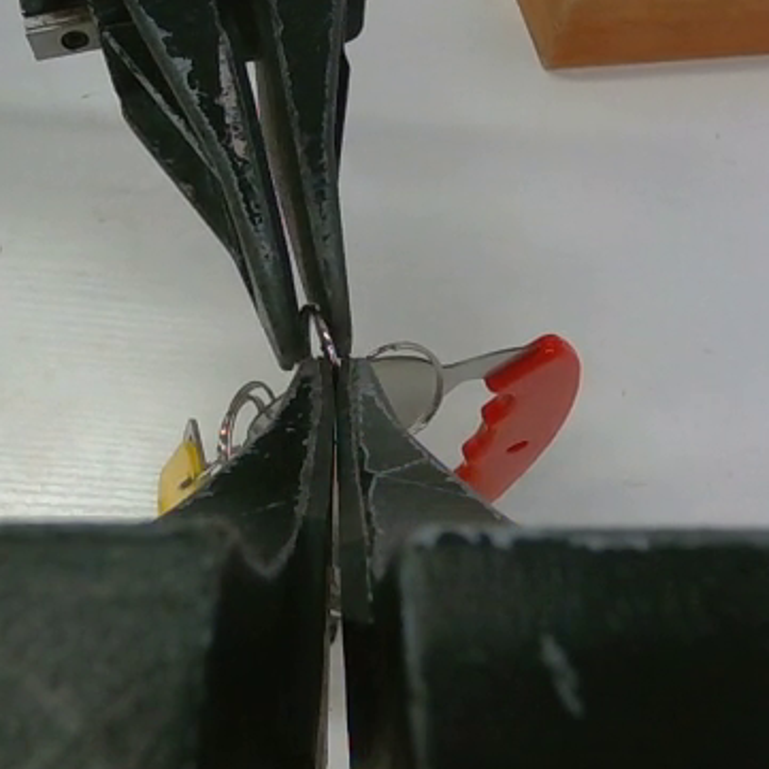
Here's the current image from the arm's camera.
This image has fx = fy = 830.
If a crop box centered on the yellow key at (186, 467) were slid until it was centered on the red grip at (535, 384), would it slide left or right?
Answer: right
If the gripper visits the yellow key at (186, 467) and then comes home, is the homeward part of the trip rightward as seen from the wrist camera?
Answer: yes
